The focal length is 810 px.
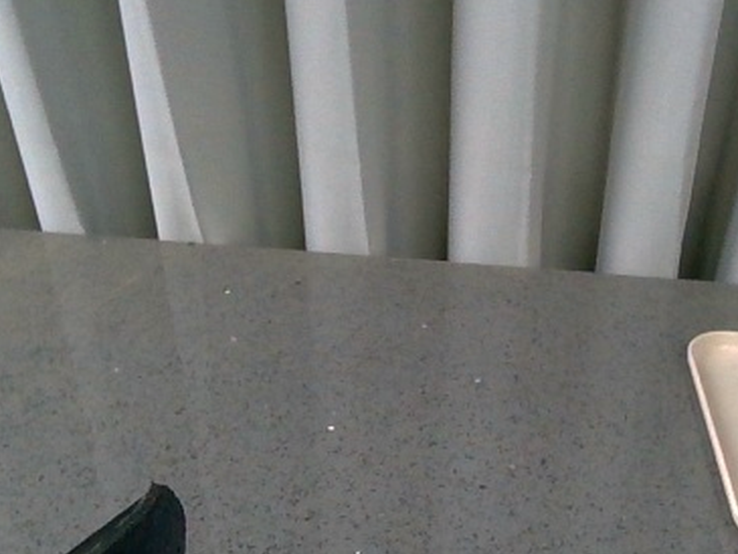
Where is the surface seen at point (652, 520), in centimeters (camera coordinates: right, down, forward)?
(15.3, 13.2, 41.7)

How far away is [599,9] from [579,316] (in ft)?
0.77

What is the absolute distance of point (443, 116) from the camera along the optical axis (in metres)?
0.68

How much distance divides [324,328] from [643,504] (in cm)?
27.5

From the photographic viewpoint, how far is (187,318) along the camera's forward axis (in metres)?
0.63

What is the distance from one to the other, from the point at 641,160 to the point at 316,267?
0.28 meters

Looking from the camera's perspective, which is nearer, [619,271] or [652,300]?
[652,300]

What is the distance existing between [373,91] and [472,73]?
80 mm

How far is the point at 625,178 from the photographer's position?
2.144 feet

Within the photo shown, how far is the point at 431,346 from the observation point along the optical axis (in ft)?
1.92

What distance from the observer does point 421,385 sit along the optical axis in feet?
1.77

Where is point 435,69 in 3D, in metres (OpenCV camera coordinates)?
(0.055, -0.165, 0.662)

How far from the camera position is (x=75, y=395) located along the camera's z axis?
1.773 ft

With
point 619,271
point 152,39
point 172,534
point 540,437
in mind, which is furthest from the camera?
point 619,271

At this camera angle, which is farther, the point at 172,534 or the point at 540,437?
the point at 540,437

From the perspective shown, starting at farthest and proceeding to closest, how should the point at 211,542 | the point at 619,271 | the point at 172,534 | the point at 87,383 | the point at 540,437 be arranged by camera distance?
1. the point at 619,271
2. the point at 87,383
3. the point at 540,437
4. the point at 211,542
5. the point at 172,534

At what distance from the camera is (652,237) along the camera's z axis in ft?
2.19

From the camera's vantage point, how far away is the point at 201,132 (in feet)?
2.27

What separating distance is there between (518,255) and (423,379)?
198 mm

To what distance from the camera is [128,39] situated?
2.128 ft

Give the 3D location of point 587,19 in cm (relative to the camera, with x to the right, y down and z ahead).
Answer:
(16.7, -19.5, 61.9)

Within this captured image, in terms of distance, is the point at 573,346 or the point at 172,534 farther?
the point at 573,346

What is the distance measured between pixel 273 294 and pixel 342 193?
106 mm
